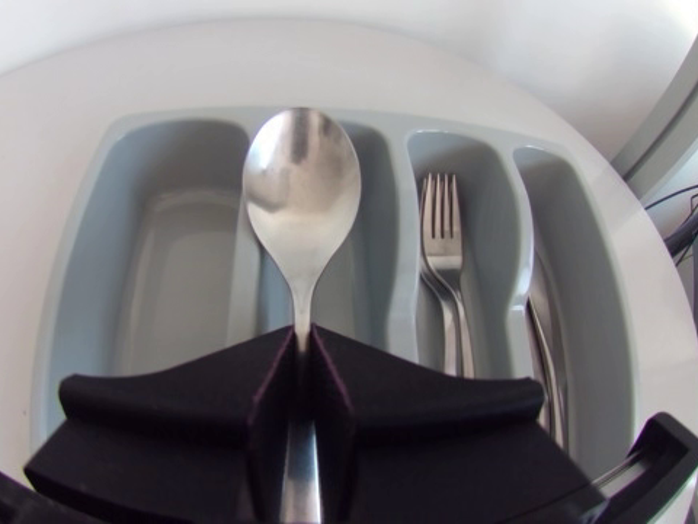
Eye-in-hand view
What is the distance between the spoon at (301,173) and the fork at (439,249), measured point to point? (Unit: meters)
About 0.104 meters
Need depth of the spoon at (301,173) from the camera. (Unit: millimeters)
About 101 millimeters
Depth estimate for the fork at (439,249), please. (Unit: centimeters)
About 17.9 centimeters
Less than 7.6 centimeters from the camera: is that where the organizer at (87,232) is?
Nope
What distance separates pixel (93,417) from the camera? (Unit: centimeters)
About 3.4 centimeters
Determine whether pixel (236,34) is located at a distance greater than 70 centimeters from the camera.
Nope
